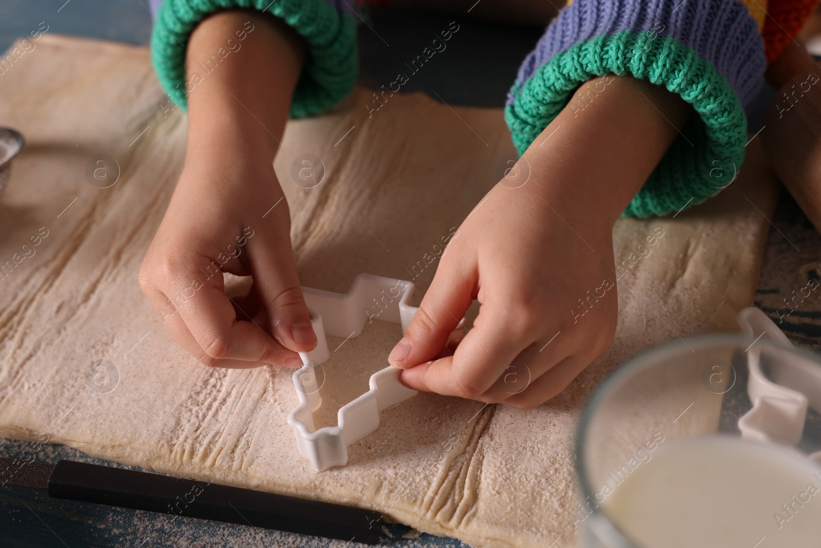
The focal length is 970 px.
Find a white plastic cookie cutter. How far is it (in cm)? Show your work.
Location: (380, 383)
Endpoints: (318, 471), (377, 277)
Size in pixels = √((377 - 318)² + (471 - 277)²) = 203 px
Actual size ≈ 7.7 cm
Depth = focal length · actual size / size in pixels = 970 · 7.7 / 203 = 36.8 cm
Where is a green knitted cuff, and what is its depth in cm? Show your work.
Location: (658, 67)
Endpoints: (540, 67), (743, 153)
Size in pixels = √((743 - 540)² + (153 - 67)²) = 220 px
Actual size ≈ 9.0 cm
Depth = focal length · actual size / size in pixels = 970 · 9.0 / 220 = 39.7 cm
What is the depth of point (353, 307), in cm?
39.3
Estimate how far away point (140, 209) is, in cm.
46.5
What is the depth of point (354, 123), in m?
0.504
